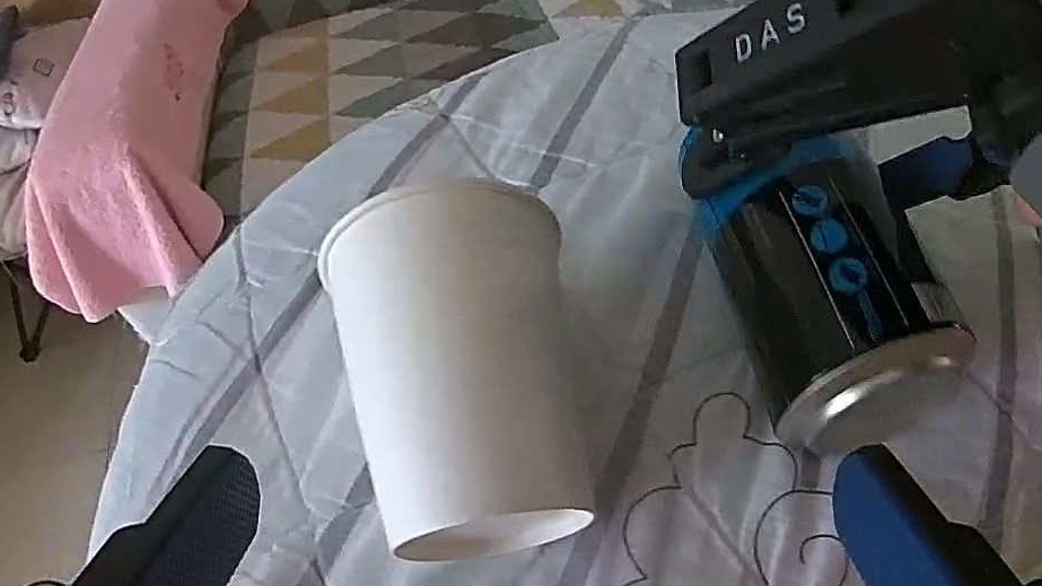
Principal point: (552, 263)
Please state where the white paper cup is relative to the camera as three numbers (x, y, z) in inches, using axes x right, y up, z backward.

(-0.7, -1.2, -6.3)

